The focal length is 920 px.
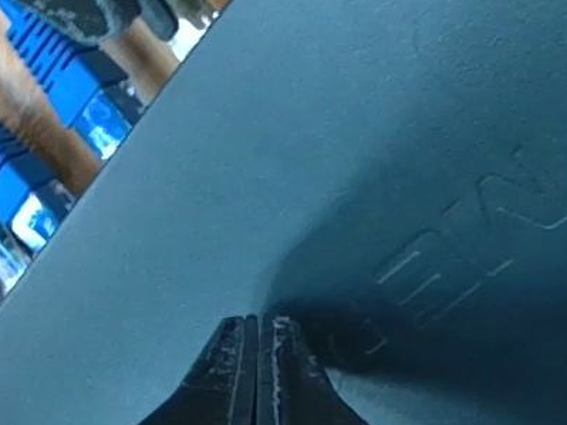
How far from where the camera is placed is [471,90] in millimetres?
123

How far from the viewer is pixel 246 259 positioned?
15.0 centimetres

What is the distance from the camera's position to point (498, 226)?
127 millimetres

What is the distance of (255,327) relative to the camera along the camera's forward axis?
14.5cm

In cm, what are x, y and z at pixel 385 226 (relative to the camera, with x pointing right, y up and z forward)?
(1.5, -0.2, 13.5)

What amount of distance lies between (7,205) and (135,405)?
0.161 ft

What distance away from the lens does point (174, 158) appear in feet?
0.494

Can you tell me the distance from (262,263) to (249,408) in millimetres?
46

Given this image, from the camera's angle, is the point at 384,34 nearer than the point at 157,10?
Yes

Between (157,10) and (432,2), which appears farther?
(157,10)

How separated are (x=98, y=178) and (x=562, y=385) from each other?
0.274 ft

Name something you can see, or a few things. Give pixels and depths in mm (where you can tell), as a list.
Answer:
- switch (556, 155): 120 mm
- blue cables (0, 145)

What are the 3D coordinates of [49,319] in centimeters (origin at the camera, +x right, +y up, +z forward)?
(-4.6, -2.1, 17.8)

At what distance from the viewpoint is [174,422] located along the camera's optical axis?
100 mm

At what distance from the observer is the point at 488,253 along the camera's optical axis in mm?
129

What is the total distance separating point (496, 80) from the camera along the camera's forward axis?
0.395 ft

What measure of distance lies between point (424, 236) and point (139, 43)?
0.076m
